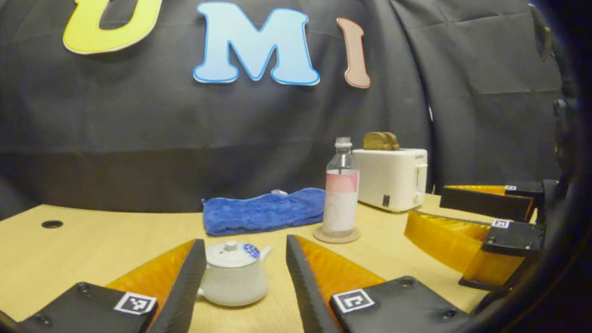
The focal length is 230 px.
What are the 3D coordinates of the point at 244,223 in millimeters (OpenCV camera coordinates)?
(-97, 131, 427)

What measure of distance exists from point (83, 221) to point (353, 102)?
87.8 centimetres

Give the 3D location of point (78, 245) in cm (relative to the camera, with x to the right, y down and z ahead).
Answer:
(-35.9, 18.1, 23.2)

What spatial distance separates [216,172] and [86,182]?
35.8 cm

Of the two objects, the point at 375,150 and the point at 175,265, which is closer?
the point at 175,265

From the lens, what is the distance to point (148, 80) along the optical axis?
436 mm

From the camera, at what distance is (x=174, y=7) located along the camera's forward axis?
0.433m

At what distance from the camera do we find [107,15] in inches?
12.70

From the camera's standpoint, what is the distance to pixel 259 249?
1.202 feet

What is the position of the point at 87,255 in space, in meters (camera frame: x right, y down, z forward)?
(-0.311, 0.182, 0.216)

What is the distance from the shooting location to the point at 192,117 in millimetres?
501

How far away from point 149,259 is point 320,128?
0.578 metres

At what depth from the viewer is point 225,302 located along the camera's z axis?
20.1cm

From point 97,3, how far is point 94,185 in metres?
0.641

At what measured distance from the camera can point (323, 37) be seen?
649 millimetres

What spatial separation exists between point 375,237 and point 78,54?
869mm

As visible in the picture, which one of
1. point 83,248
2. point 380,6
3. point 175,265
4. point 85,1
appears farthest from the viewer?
point 380,6

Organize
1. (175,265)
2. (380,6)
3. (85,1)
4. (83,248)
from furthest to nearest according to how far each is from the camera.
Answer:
(380,6) → (85,1) → (83,248) → (175,265)

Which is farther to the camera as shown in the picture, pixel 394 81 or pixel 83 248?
pixel 394 81

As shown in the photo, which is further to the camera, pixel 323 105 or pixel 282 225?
pixel 323 105

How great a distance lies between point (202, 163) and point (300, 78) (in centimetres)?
39.4

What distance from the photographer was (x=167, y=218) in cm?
46.5

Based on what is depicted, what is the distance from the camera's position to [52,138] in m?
0.315
